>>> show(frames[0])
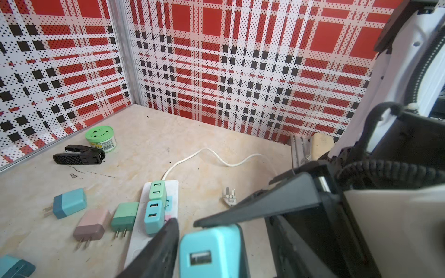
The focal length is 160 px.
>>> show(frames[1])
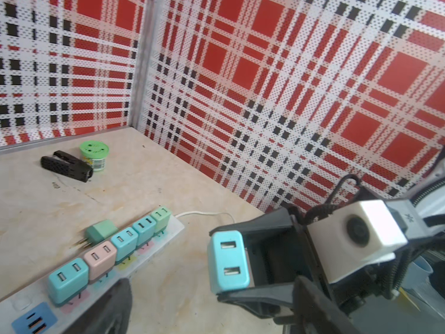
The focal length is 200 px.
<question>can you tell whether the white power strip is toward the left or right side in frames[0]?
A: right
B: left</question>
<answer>B</answer>
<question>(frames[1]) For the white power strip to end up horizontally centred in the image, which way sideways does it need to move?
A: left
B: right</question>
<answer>B</answer>
